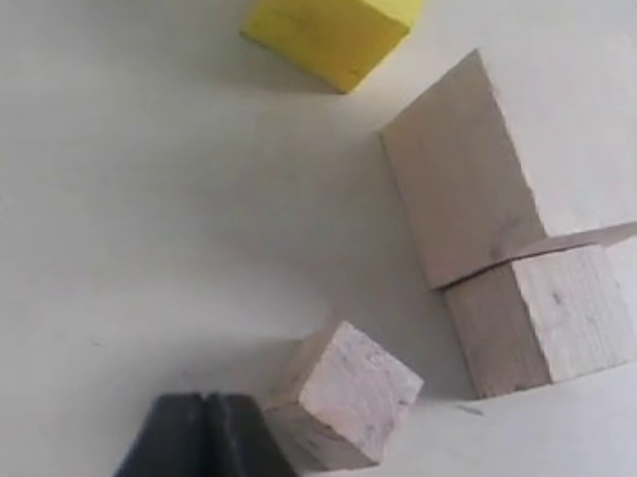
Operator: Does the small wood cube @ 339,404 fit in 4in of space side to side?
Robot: yes
